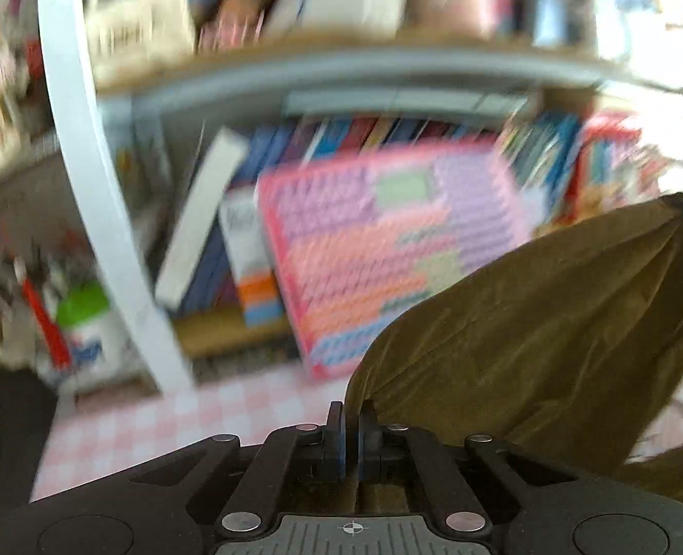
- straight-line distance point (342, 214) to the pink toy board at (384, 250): 5.7 centimeters
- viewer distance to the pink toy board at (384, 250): 39.4 centimeters
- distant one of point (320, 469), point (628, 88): point (628, 88)
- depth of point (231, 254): 38.1 centimeters
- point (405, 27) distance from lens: 32.1 centimeters
